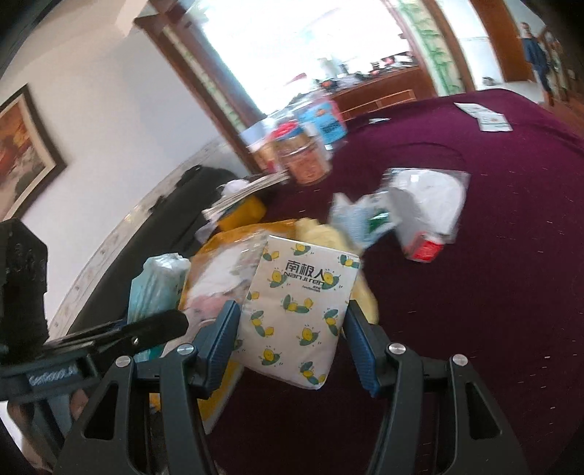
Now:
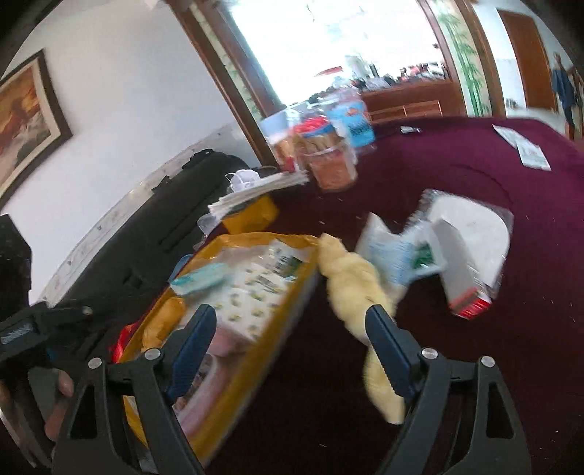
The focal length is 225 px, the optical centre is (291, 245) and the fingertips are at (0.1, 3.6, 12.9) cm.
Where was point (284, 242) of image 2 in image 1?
[268, 229]
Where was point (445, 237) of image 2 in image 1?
[401, 201]
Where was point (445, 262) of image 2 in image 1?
[399, 219]
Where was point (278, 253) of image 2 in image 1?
[264, 238]
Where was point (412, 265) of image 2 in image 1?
[369, 224]
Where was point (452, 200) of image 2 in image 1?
[410, 172]
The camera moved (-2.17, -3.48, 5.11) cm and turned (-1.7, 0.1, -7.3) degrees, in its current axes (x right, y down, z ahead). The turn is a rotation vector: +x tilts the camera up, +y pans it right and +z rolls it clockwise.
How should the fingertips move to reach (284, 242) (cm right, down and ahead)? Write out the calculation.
Match in image 1: (268, 229)
Lens distortion: small
With the camera's turn undone = (268, 229) rotated by (1.7, -0.1, 7.3) degrees = (270, 219)
Disparity in y = 219 - 242 = -23 px
Pixels from centre = 219 - 245 = -26 px
Depth = (focal length * move down - pixels from centre * move ahead) / disparity = (225 * (-3.48) - (-26) * 5.11) / (-23) = (-783 - (-132.86)) / (-23) = -650.14 / (-23) = 28.3 cm
Right of the camera = (x - centre x) * depth / focal length = (284 - 291) * 28.3 / 225 = -0.9 cm
Down from the camera = (y - centre y) * depth / focal length = (242 - 245) * 28.3 / 225 = -0.4 cm
From the fingertips = (right, down, depth) - fingertips = (-0.9, -0.4, 28.3) - (0.1, 3.6, 12.9) = (-1.0, -4.0, 15.4) cm
Is that point where the fingertips would close? no
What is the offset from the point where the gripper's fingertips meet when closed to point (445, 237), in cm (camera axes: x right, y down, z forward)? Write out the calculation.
Match in image 1: (401, 201)
Lens distortion: too large to triangulate
Estimated depth: about 17.3 cm
Right of the camera: about 14.3 cm
Down from the camera: about -0.7 cm
From the fingertips = (right, down, depth) - fingertips = (14.3, -0.7, 17.3) - (0.1, 3.6, 12.9) = (14.2, -4.3, 4.4) cm
Is that point where the fingertips would close? no
